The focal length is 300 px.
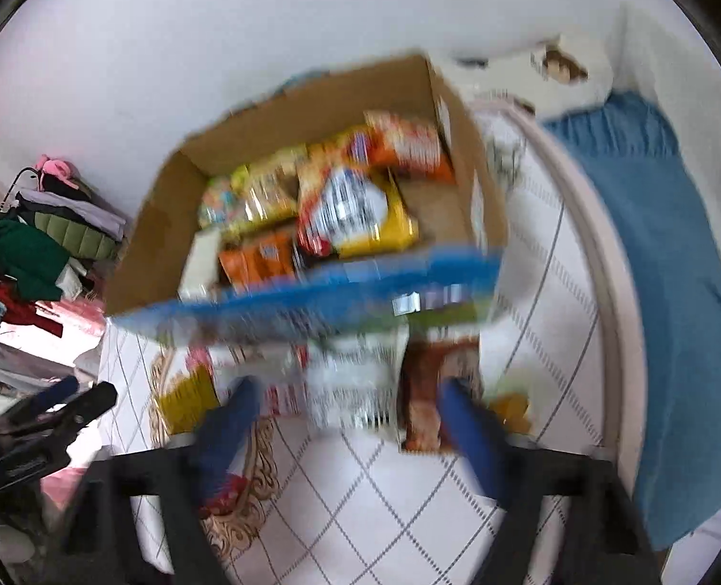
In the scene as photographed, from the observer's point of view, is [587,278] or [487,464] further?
[587,278]

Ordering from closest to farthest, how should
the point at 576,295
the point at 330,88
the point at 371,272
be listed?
the point at 371,272 < the point at 576,295 < the point at 330,88

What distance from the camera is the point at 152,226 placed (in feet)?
0.911

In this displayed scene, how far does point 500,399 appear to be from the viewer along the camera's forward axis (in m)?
0.193

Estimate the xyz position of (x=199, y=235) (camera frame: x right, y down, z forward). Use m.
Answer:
(-0.209, -0.076, 0.342)

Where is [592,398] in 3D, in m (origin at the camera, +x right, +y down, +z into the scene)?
(0.183, 0.081, 0.169)

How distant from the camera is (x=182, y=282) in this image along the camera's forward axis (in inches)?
12.22

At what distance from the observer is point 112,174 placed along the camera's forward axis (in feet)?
3.771

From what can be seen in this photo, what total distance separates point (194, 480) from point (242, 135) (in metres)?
0.359

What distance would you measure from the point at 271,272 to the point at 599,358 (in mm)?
301

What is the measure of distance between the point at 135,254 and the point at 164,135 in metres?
1.251

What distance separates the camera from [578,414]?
0.557 ft

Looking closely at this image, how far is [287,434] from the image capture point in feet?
0.792

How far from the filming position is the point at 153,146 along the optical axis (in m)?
1.067

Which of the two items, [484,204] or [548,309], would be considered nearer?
[484,204]

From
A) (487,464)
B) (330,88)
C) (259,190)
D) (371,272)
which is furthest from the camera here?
(259,190)

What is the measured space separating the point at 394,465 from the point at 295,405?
0.334 feet

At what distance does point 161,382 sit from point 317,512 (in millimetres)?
253

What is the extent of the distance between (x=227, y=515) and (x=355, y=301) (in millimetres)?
283

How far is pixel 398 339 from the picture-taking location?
0.705 ft

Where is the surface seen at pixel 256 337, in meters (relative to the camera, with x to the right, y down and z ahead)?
(-0.088, 0.038, 0.239)

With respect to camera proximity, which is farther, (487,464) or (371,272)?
(371,272)

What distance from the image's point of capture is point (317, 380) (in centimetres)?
23.3
